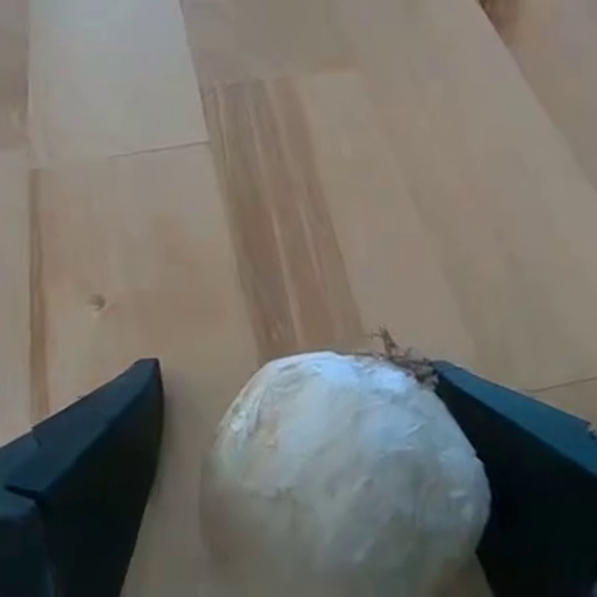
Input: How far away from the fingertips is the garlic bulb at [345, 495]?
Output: 0.036 m.
